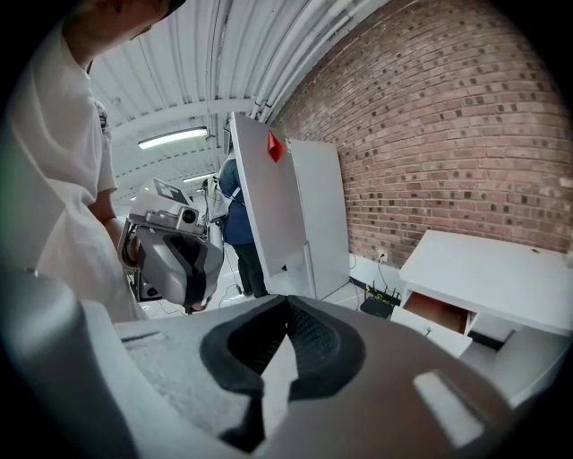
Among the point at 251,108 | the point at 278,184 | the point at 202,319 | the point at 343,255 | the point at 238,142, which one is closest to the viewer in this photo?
the point at 202,319

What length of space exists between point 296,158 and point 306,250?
770mm

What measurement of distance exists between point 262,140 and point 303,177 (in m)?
0.46

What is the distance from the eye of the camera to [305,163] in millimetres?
1044

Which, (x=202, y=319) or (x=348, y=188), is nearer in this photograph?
(x=202, y=319)

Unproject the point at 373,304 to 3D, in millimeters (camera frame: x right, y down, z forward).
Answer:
(846, 727, 1065)

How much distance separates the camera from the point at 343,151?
119.2 centimetres

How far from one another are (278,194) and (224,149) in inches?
129.74

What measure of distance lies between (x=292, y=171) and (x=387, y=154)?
77.1 cm

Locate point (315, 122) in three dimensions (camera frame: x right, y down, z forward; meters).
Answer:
(0.357, -1.264, 1.351)

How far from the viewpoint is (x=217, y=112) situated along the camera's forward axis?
1703mm

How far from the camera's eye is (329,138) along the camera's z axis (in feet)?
4.17

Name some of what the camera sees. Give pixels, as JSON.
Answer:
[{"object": "drawer", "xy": [439, 314]}]

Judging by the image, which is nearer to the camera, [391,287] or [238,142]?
[238,142]

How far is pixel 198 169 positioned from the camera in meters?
4.16

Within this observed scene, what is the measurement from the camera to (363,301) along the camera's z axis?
1145 millimetres

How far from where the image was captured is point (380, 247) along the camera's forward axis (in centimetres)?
112.0

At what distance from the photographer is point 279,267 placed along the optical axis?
809mm
